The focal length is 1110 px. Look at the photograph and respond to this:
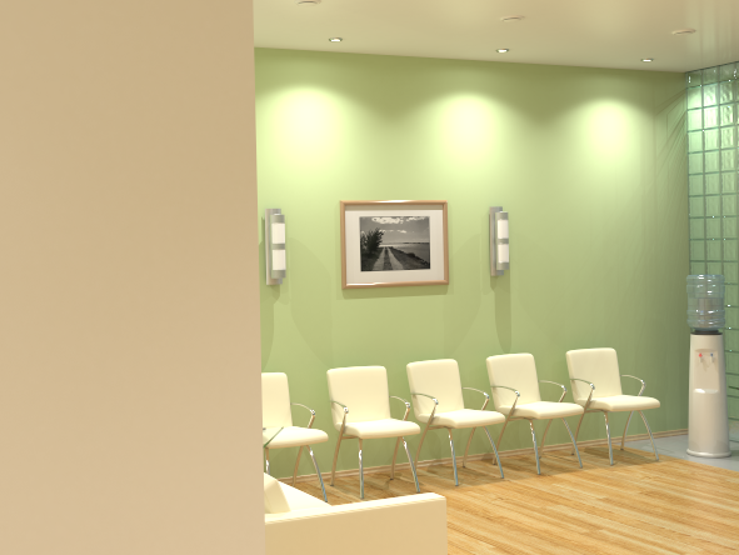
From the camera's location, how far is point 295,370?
8576 mm

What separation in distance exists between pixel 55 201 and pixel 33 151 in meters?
0.18

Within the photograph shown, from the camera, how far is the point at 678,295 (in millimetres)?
10497

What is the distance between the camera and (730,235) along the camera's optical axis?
33.1 ft

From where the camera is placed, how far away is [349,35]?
8020 mm

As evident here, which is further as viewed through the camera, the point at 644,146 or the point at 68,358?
the point at 644,146

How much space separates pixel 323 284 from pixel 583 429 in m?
2.88

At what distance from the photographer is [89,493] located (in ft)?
12.0

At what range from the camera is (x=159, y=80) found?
3.75m

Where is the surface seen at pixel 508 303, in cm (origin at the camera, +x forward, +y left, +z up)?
(955, -117, -22)

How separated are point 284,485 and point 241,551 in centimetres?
223

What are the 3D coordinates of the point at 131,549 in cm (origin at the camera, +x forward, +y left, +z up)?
(373, 81, -92)

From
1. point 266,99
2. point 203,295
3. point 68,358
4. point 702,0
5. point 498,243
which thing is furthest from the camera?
point 498,243

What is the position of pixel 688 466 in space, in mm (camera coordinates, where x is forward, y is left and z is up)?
(9092, -2526, -1504)

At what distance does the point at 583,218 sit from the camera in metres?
9.94

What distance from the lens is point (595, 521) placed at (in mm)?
7372

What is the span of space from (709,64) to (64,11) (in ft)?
25.1

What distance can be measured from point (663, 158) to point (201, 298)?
7401mm

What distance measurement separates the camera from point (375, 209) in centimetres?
890

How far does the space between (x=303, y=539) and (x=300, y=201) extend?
4.37 m

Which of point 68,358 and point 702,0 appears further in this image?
point 702,0

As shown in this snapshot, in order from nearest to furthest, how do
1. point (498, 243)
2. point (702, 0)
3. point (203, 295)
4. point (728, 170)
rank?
point (203, 295), point (702, 0), point (498, 243), point (728, 170)
